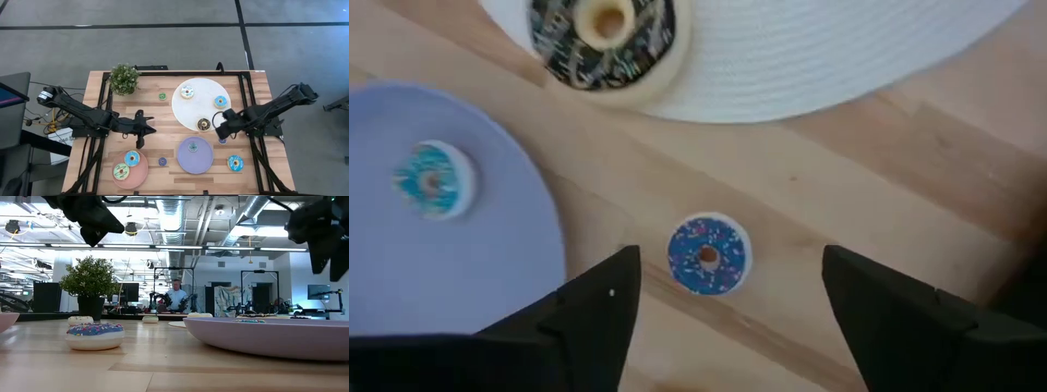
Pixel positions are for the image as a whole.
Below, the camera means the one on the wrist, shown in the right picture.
* **the tiny purple donut at <707, 256> from gripper fingertips:** 92 mm.
